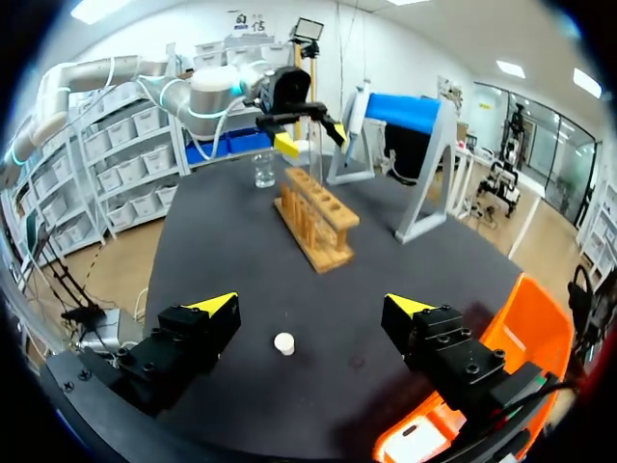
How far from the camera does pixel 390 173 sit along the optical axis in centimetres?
175.9

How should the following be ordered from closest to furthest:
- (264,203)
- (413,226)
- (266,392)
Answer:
(266,392) < (413,226) < (264,203)

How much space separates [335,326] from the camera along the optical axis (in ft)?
0.778

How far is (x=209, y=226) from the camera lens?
0.423m

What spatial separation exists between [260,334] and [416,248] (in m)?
0.306

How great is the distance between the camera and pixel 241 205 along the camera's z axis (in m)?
0.494

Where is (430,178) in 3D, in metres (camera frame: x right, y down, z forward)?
(0.205, -0.080, 0.305)

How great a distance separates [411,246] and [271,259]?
0.260 metres

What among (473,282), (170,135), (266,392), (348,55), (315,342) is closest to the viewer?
(266,392)

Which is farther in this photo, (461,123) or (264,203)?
(461,123)

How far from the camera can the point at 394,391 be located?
0.156m

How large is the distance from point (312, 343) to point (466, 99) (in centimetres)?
588.2

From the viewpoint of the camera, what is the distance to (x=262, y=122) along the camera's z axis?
0.288 meters

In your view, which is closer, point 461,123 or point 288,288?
point 288,288

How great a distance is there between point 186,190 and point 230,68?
428mm

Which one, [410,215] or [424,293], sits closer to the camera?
[424,293]

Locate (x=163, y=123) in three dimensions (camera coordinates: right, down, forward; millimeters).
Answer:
(-1470, -998, 1418)

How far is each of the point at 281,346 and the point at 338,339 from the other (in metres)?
0.073

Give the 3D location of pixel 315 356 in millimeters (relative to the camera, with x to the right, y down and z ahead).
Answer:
(4, 155, 204)

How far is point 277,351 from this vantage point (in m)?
0.209

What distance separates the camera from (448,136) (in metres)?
0.271

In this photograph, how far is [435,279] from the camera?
28.5cm

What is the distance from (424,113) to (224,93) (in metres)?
0.402
